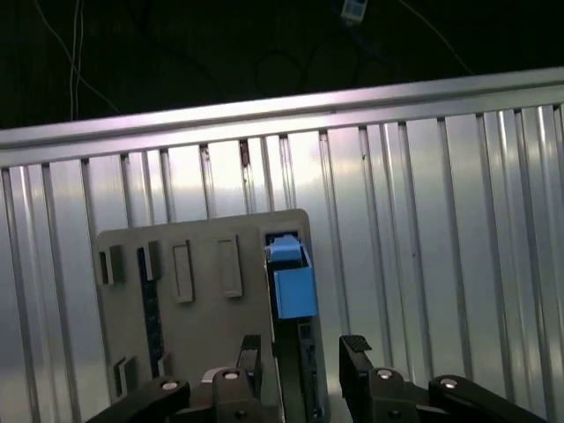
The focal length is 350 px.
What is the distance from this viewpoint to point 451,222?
0.354 meters

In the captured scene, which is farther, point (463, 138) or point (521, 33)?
point (521, 33)

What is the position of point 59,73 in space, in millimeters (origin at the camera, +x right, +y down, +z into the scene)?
(-756, -486, 1185)

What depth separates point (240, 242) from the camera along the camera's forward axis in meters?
0.338

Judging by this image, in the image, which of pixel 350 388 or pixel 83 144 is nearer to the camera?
pixel 350 388

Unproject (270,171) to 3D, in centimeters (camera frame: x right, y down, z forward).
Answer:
(-1.0, -4.4, 34.9)

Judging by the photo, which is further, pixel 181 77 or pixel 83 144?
pixel 181 77

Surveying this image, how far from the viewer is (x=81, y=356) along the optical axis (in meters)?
0.348

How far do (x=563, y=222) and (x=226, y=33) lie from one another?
1.138 metres

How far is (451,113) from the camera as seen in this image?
0.349m

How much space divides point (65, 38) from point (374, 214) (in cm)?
132.2

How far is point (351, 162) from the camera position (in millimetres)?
350

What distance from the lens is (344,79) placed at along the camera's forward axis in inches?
46.70

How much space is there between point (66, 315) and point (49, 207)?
11.0 cm

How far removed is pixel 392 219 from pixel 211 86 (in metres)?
1.006

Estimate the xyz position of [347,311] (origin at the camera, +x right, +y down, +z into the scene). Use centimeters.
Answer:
(6.8, 9.7, 35.1)

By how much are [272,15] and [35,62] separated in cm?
82.7

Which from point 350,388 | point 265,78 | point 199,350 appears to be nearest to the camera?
point 350,388

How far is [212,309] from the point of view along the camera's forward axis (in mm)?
339

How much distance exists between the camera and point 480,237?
352 millimetres

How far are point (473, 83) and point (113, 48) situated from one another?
1217 millimetres

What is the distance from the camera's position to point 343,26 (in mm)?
1178

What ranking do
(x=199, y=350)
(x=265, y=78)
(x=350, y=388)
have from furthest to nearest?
(x=265, y=78) > (x=199, y=350) > (x=350, y=388)
